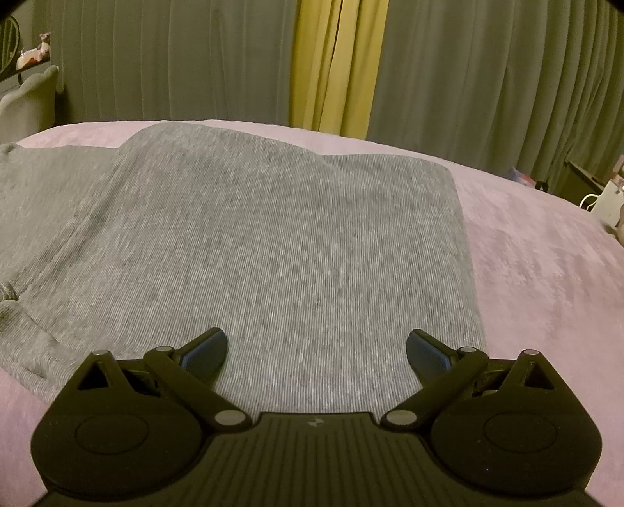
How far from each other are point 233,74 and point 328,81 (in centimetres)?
33.9

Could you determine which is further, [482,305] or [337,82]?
[337,82]

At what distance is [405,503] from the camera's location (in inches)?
1.29

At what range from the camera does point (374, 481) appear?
0.04 metres

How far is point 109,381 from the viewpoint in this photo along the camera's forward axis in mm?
60

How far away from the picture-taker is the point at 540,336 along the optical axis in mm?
172

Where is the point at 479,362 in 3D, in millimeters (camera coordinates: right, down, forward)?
(51, 32, 77)

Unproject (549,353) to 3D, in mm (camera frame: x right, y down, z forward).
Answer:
(179, 70, 160)

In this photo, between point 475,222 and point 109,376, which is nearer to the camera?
point 109,376

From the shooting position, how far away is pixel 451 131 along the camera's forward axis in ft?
2.80

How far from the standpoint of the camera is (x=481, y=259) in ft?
0.73

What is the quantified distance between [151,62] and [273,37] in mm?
514

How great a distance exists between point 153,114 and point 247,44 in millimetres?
507

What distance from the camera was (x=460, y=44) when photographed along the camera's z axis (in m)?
0.64

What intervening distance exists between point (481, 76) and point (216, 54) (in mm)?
911

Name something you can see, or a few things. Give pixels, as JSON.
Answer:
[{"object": "grey pants", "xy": [273, 242]}]

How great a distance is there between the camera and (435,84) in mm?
756

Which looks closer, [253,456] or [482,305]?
[253,456]
